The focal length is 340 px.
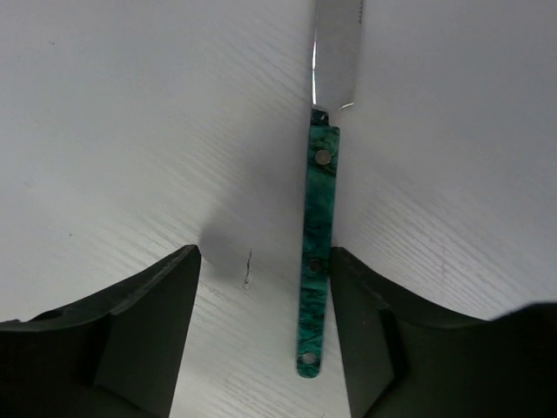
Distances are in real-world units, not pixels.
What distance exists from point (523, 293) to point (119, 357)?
0.541 ft

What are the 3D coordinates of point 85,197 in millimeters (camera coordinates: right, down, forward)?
(-87, -8, 155)

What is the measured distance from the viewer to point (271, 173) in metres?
0.147

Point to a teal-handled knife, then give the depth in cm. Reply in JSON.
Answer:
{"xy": [317, 252], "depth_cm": 14.7}

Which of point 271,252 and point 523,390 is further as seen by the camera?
point 271,252

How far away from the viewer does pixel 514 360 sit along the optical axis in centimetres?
4.0

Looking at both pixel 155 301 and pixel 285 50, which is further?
pixel 285 50

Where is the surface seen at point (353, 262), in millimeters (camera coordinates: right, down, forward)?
(28, 17, 120)

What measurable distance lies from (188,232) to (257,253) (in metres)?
0.033

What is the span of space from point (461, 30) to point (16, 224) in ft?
0.695

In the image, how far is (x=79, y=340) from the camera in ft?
0.203

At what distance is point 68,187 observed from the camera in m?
0.155

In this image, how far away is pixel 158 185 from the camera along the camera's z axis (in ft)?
0.497

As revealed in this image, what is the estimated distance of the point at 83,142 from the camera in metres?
0.149

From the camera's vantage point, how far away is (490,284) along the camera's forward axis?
0.497ft

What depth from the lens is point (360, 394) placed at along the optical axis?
97mm

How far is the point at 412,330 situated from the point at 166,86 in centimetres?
13.0

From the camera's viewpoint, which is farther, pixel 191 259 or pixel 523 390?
pixel 191 259
